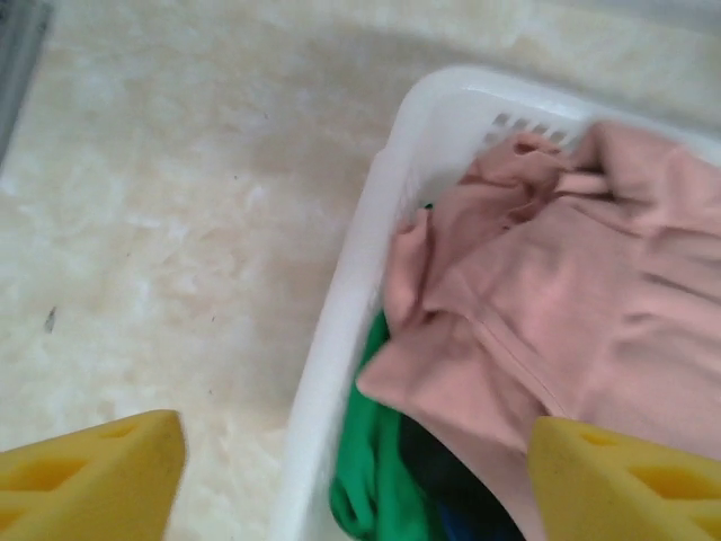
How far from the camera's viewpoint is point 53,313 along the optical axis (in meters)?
0.280

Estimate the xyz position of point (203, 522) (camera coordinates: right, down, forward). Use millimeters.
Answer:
(-89, 147, 261)

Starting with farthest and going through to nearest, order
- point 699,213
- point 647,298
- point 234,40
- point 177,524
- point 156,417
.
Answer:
point 234,40, point 177,524, point 699,213, point 647,298, point 156,417

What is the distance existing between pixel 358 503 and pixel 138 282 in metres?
0.195

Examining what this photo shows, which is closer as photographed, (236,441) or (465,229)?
(465,229)

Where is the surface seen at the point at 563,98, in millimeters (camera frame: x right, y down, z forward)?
(106, -89, 222)

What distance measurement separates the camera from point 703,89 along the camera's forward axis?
0.359m

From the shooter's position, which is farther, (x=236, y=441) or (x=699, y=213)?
(x=236, y=441)

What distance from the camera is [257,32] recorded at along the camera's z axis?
336mm

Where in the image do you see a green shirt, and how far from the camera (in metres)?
(377, 486), 0.200 metres

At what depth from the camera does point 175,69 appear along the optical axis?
1.058 feet

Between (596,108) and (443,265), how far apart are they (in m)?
0.111

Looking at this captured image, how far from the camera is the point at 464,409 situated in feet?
0.565

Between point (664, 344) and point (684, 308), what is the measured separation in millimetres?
21

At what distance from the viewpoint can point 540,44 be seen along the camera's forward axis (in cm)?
35.5

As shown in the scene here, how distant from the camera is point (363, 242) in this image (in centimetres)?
20.1

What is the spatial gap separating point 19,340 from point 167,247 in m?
0.106

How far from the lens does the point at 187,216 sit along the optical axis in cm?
30.0
